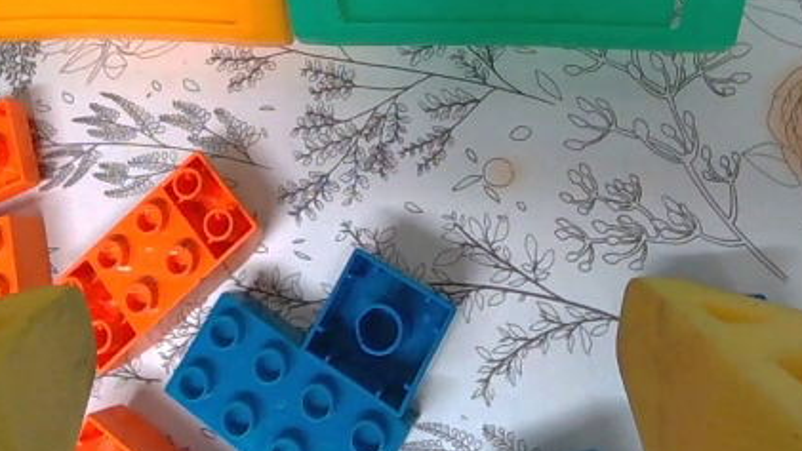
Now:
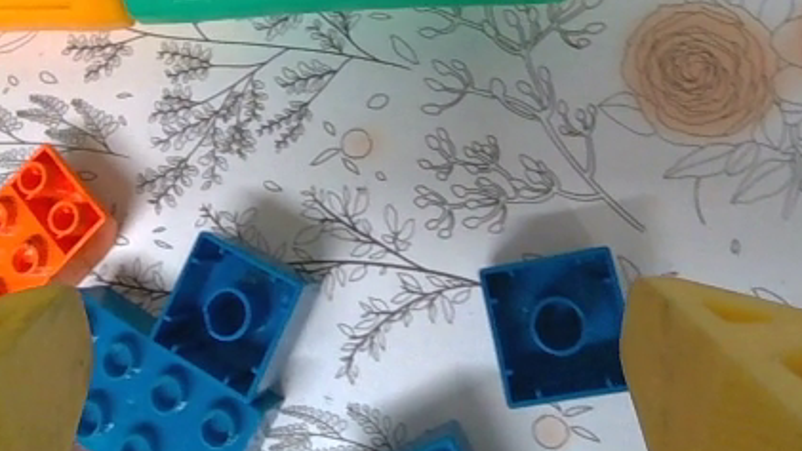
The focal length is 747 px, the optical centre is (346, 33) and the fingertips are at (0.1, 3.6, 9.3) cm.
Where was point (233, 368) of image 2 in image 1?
[384, 382]
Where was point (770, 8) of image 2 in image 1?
out of view
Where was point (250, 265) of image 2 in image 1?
[402, 284]
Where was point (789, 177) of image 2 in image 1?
out of view
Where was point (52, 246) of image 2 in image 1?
[203, 250]
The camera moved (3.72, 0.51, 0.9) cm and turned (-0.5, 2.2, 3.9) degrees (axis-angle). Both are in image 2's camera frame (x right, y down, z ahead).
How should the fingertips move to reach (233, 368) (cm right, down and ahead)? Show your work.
In image 1: (384, 382)
Lens distortion: small
With the camera's turn undone = (384, 382) rotated by (0.5, -2.2, -3.9) degrees = (378, 371)
Parallax in x = 378 - 233 = 145 px
Pixels from centre = 378 - 346 = 32 px
Depth = (focal length * move right - pixels from centre * move ahead) / parallax = (747 * 3.72 - 32 * 0.9) / 145 = (2778.84 - 28.8) / 145 = 2750.04 / 145 = 19.0 cm
Right of the camera = (x - centre x) * depth / focal length = (233 - 346) * 19.0 / 747 = -2.9 cm
Down from the camera = (y - centre y) * depth / focal length = (368 - 33) * 19.0 / 747 = 8.5 cm
From the fingertips = (right, down, depth) - fingertips = (-2.9, 8.5, 19.0) - (0.1, 3.6, 9.3) = (-3.0, 4.9, 9.7) cm
Between the fingers? no
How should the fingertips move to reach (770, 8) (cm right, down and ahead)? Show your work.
In image 1: out of view, so can't triangulate
Estimated depth ≈ 20.4 cm
Right of the camera = (x - centre x) * depth / focal length = (770 - 346) * 20.4 / 747 = 11.6 cm
Down from the camera = (y - centre y) * depth / focal length = (8 - 33) * 20.4 / 747 = -0.7 cm
From the fingertips = (right, down, depth) - fingertips = (11.6, -0.7, 20.4) - (0.1, 3.6, 9.3) = (11.5, -4.3, 11.1) cm
Between the fingers? no
